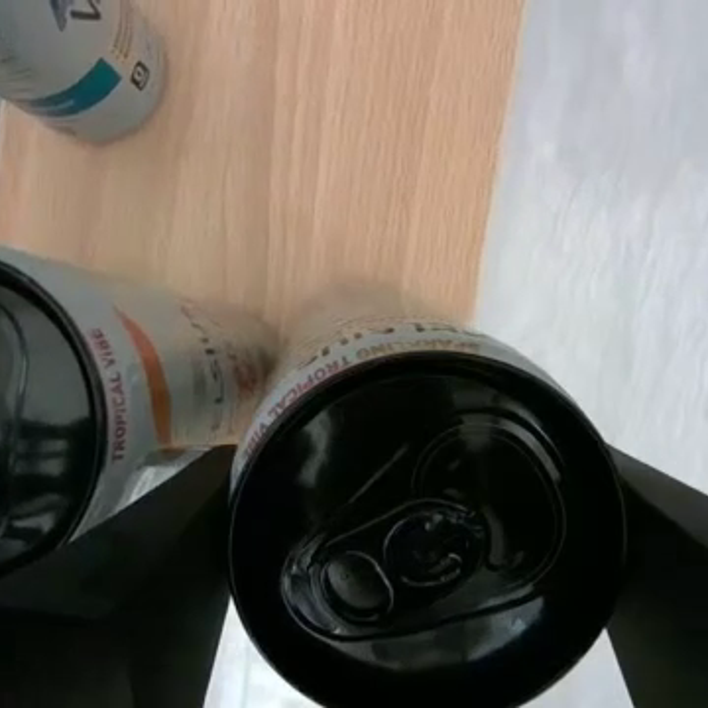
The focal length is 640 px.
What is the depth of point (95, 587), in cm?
6.1
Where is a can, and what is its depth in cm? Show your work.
Location: (429, 541)
Edge pixels: (243, 445), (608, 611)
Span in the image = √((608 - 243)² + (611 - 445)²) = 401 px
Actual span ≈ 5.4 cm
Distance = focal length · actual span / span in the image = 640 · 5.4 / 401 = 8.6 cm
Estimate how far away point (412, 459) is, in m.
0.084
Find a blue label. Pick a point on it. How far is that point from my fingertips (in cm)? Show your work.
Where the fingertips would meet: at (395, 471), depth ≈ 11.0 cm
Blue label: at (87, 91), depth ≈ 20.3 cm
Ahead = object depth - fingertip depth = 20.3 - 11.0 = 9.3 cm
Right of the fingertips ≈ -9.0 cm
Down from the fingertips ≈ -10.5 cm
Total distance = √(ahead² + right² + down²) = √(9.3² + (-9.0)² + (-10.5)²) = 16.7 cm
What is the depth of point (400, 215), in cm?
23.5
